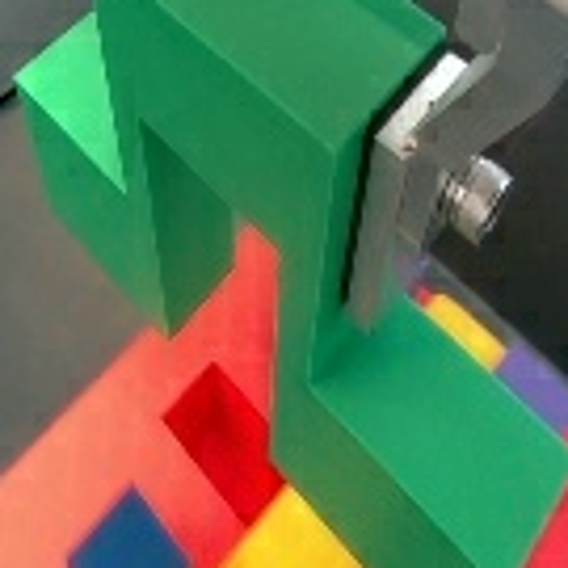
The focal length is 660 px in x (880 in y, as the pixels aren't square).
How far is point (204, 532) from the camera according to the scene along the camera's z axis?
0.272 meters

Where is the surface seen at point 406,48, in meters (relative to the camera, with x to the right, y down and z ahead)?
(0.021, -0.030, 0.116)

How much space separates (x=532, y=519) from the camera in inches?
5.50

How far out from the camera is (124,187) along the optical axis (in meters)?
0.172

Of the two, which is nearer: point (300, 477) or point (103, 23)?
point (103, 23)

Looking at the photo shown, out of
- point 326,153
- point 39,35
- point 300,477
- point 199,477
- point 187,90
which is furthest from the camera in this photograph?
point 39,35

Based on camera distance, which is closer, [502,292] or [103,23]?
[103,23]

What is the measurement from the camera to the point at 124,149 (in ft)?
0.525

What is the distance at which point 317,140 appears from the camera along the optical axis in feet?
0.353

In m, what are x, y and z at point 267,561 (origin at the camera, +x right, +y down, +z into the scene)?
(-0.006, 0.077, 0.240)

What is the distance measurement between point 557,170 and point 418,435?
0.228m

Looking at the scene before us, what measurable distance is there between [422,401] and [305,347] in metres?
0.030

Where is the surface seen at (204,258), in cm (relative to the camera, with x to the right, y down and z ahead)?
(-2.4, -0.6, 19.7)

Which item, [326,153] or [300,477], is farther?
[300,477]

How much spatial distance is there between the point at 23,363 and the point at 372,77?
30.2 centimetres

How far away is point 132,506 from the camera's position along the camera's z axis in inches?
8.53

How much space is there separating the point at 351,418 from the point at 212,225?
0.222ft

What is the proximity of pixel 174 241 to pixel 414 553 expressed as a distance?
8.6 centimetres

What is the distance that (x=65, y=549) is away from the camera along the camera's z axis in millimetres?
263

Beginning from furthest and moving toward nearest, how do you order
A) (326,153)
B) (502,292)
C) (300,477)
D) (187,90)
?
(502,292) → (300,477) → (187,90) → (326,153)

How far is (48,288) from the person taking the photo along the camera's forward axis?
0.385 metres

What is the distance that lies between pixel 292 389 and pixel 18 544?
0.549ft

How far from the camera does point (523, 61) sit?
93 millimetres
